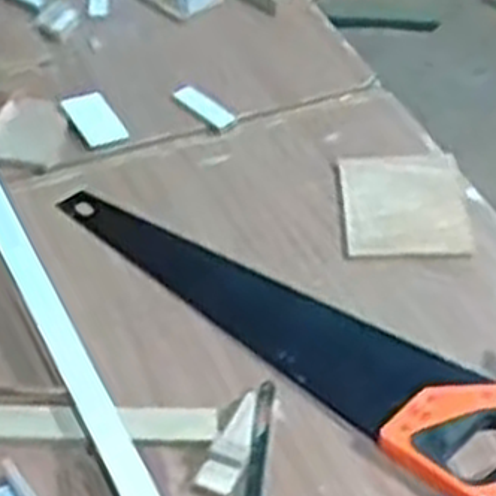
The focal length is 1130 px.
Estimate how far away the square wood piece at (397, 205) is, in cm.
107.0
